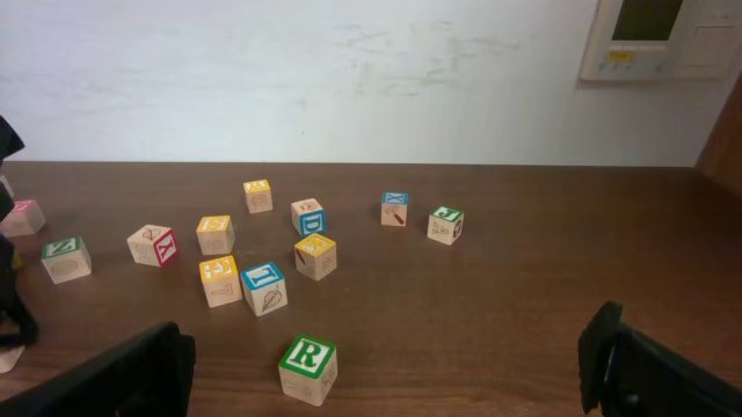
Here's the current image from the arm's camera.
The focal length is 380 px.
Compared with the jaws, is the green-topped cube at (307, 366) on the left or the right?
Left
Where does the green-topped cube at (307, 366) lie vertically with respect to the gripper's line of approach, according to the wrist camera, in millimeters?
129mm down
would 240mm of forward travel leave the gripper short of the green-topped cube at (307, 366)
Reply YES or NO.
NO
